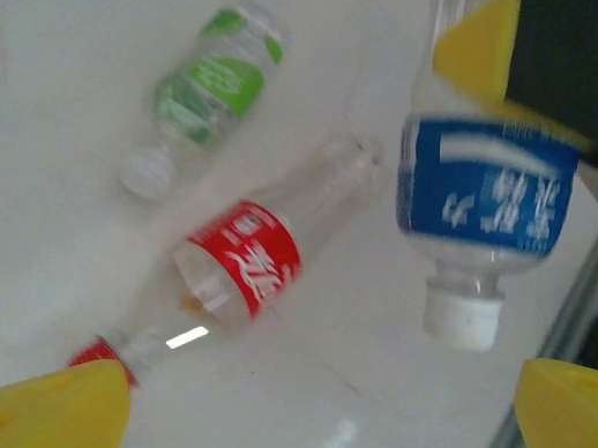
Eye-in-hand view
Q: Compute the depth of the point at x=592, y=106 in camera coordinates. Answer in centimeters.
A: 12.4
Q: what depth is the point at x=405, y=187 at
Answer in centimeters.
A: 18.0
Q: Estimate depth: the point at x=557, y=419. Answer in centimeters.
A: 7.9
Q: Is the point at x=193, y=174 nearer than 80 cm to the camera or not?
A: yes
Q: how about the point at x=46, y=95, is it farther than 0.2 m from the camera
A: yes
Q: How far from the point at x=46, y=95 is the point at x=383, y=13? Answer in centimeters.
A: 34.9
